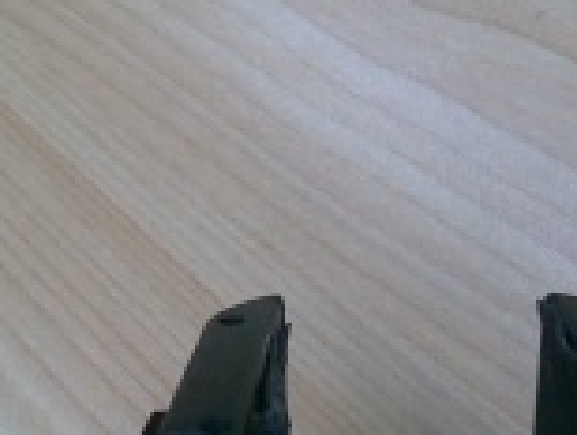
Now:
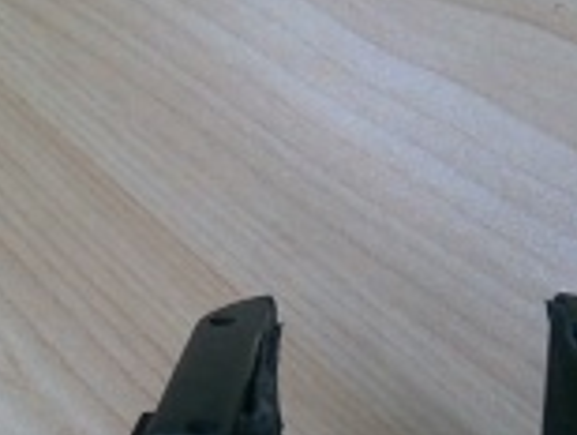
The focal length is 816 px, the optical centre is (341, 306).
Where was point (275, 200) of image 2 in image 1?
[256, 208]
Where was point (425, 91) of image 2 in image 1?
[406, 100]
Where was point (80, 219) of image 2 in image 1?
[63, 226]
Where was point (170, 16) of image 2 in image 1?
[154, 22]
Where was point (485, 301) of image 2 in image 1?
[463, 311]
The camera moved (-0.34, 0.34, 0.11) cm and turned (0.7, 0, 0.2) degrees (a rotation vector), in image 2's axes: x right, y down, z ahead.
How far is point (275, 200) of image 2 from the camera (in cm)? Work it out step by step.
In image 1: (256, 208)
Lens distortion: small
Without the rotation = (256, 208) rotated by (-0.7, 0, -0.2) degrees = (256, 218)
Disparity in x = 256 - 275 = -19 px
Pixels from centre = 256 - 341 = -85 px
Depth = (focal length * move right - pixels from centre * move ahead) / disparity = (816 * (-0.34) - (-85) * 0.11) / (-19) = (-277.44 - (-9.35)) / (-19) = -268.09 / (-19) = 14.1 cm
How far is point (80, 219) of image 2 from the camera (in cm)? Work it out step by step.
In image 1: (63, 226)
Lens distortion: small
Without the rotation = (63, 226) rotated by (-0.7, 0, -0.2) degrees = (63, 237)
Disparity in y = 237 - 219 = 18 px
Pixels from centre = 237 - 306 = -69 px
Depth = (focal length * move down - pixels from centre * move ahead) / disparity = (816 * 0.34 - (-69) * 0.11) / 18 = (277.44 - (-7.59)) / 18 = 285.03 / 18 = 15.8 cm
